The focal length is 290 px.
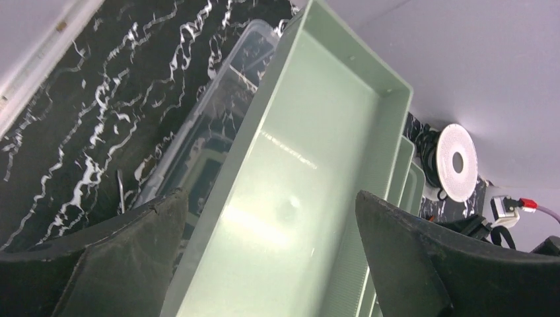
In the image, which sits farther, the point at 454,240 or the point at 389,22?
the point at 389,22

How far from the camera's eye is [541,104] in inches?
22.95

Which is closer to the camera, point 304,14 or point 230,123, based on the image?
point 304,14

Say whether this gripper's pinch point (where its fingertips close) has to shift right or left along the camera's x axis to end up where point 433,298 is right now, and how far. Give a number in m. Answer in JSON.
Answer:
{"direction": "right", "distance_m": 0.046}

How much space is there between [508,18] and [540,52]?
9.8 cm

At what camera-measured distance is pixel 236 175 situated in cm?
22.3

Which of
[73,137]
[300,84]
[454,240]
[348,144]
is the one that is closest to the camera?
[454,240]

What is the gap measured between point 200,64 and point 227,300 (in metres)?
0.356

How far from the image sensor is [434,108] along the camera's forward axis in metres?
0.715

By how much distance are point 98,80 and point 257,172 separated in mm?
274

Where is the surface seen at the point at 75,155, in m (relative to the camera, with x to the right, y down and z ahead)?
(-0.254, -0.007, 0.360)

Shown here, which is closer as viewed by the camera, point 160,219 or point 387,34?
point 160,219

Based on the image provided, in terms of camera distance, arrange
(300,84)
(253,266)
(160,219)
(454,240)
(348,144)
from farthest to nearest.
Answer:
(348,144), (300,84), (253,266), (160,219), (454,240)

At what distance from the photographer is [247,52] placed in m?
0.500

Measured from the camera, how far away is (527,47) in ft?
1.592

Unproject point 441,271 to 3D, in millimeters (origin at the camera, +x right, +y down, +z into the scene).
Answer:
(43, 29, 74)

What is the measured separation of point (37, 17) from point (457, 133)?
2.811 ft

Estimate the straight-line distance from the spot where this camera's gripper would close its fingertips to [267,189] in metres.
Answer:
0.120

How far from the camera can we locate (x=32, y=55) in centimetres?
34.1

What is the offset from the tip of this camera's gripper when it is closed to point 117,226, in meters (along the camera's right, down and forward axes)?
(-0.049, 0.004, -0.058)

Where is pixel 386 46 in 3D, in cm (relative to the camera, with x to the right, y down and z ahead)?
(23.3, -23.9, 59.2)

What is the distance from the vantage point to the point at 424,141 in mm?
750

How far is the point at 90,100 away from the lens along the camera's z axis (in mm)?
372

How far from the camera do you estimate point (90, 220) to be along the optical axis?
0.363 meters

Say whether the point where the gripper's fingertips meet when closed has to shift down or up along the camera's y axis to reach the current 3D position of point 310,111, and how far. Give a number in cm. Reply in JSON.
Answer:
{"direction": "up", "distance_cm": 7.0}

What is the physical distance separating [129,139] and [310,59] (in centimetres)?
26.6

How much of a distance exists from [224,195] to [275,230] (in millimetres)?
72
